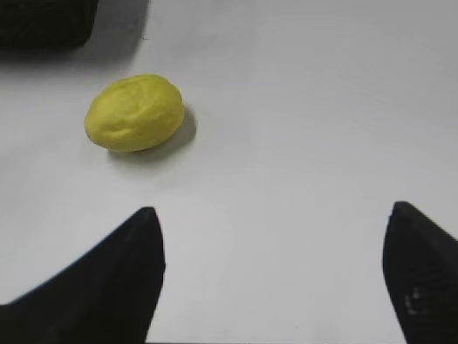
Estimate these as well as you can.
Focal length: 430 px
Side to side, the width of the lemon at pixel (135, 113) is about 8.0 cm.
